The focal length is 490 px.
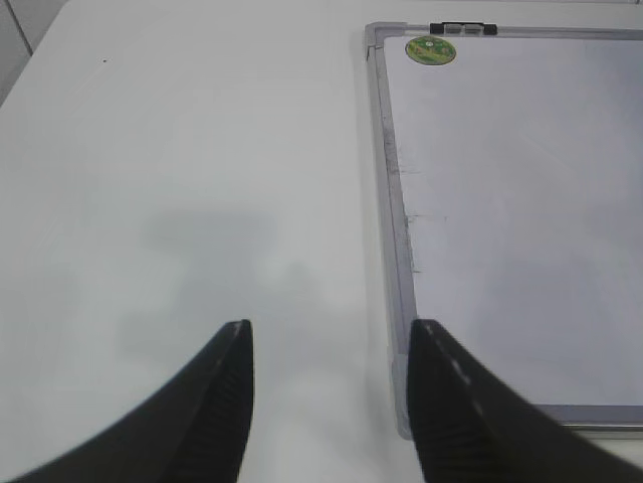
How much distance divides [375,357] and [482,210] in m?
0.16

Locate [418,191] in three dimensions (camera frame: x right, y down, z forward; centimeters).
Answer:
(8.2, -2.8, 41.6)

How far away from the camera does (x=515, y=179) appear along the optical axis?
16.75 inches

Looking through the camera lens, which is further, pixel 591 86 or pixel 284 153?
pixel 591 86

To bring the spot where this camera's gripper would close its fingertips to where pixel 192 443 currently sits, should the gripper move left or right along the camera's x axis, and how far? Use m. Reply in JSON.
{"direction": "left", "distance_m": 0.021}

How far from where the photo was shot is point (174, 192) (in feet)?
1.35

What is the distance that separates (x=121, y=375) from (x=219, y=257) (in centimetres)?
10.4

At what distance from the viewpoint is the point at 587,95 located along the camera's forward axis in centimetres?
49.8

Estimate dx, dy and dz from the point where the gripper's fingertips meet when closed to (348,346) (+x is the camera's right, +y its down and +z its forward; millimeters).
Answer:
(16, 50, 211)

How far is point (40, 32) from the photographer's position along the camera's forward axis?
0.56 metres

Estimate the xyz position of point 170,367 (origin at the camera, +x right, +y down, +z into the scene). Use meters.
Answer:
(-0.098, 0.092, 0.321)

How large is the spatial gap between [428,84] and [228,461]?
18.44 inches

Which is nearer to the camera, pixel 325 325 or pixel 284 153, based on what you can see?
pixel 325 325

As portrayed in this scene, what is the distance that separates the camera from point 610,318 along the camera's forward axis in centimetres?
34.7

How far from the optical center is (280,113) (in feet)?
1.57

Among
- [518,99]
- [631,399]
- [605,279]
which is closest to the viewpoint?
[631,399]

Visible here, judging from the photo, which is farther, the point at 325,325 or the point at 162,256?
the point at 162,256

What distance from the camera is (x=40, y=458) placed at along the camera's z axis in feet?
0.94

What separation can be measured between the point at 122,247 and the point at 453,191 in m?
0.27

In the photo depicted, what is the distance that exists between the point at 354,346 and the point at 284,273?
0.08 metres

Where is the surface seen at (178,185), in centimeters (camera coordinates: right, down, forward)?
(-12.1, -3.3, 41.8)

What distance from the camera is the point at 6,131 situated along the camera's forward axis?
0.45 meters

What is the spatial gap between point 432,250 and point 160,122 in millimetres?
277

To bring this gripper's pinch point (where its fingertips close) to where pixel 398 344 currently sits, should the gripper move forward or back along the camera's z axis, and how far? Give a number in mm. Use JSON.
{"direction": "forward", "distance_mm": 210}

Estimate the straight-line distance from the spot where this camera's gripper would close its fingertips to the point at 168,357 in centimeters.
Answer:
23.5

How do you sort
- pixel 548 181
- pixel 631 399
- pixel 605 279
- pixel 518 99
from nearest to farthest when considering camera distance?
pixel 631 399, pixel 605 279, pixel 548 181, pixel 518 99

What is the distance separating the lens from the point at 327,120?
18.59 inches
